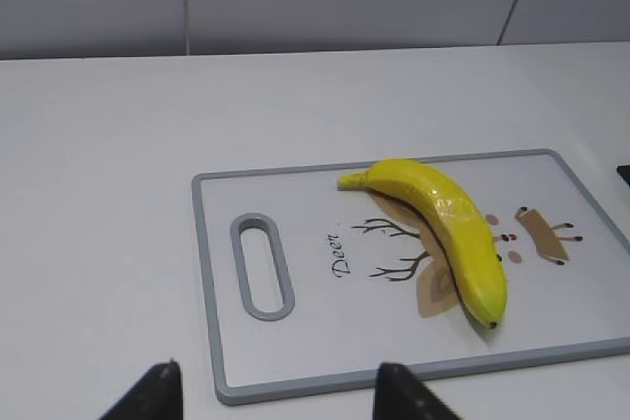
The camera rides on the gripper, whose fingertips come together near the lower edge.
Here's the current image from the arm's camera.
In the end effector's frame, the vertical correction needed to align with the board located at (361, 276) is 0.096 m down.
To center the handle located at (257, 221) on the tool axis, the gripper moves 0.012 m to the left and 0.066 m down.
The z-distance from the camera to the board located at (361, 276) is 0.440 m.
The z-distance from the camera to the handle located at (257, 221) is 0.477 m.
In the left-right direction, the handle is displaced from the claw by 0.012 m to the left.
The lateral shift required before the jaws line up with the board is 0.071 m to the right.
